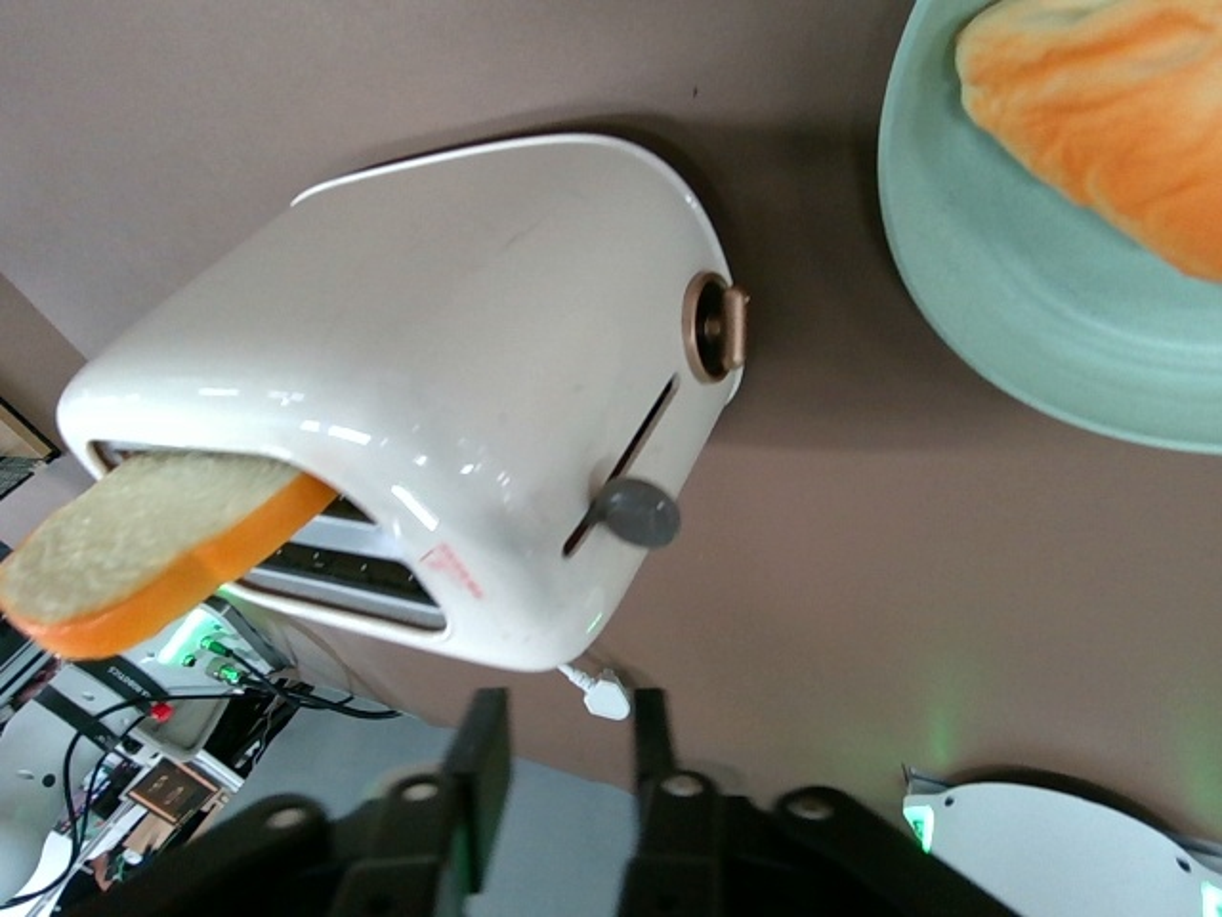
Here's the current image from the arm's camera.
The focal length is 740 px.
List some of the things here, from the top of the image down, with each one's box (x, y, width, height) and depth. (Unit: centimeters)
1. light green plate: [878, 0, 344, 453], 24.3 cm
2. bread slice: [957, 0, 265, 281], 16.9 cm
3. white toaster: [59, 134, 686, 537], 19.0 cm
4. bread slice: [0, 451, 336, 208], 21.5 cm
5. white power plug: [559, 665, 73, 55], 58.1 cm

